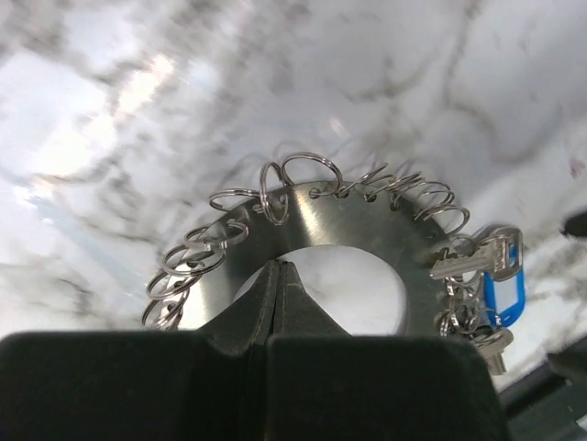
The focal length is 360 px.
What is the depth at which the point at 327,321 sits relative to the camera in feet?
0.28

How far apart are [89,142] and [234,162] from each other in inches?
1.91

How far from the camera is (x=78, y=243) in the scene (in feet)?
0.43

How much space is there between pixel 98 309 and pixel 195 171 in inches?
2.80

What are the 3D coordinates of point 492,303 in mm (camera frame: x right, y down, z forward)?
(99, 40, 181)

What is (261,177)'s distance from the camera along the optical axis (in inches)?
5.27

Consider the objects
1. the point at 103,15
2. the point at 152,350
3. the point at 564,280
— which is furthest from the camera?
the point at 564,280

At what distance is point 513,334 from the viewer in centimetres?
19.8

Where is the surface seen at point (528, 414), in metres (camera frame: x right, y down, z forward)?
(0.155, 0.126, 0.237)

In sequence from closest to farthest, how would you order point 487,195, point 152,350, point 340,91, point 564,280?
1. point 152,350
2. point 340,91
3. point 487,195
4. point 564,280

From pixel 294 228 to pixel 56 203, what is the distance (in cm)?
8.7

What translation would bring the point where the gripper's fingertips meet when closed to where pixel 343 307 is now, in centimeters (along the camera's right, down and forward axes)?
(2.9, 2.0, 1.9)

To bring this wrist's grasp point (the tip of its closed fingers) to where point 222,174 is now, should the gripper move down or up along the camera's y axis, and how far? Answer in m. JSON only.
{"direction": "up", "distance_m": 0.037}

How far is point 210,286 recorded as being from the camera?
14.9 cm

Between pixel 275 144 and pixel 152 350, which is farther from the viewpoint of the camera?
pixel 275 144

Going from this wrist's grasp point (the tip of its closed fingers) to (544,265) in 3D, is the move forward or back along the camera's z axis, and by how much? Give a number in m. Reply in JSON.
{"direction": "forward", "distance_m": 0.032}

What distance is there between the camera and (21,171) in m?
0.12

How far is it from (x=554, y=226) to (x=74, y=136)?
0.21 meters

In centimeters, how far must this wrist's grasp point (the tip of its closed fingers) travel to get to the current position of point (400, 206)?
5.6

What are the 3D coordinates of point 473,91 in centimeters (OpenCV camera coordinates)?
(6.8, -5.1, 13.7)

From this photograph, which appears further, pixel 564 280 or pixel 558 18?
pixel 564 280

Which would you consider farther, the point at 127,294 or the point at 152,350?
the point at 127,294

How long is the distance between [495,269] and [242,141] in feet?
0.43

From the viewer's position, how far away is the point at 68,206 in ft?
0.42

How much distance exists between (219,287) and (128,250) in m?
0.04

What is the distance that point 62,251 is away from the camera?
133 mm

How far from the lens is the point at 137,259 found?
140 mm
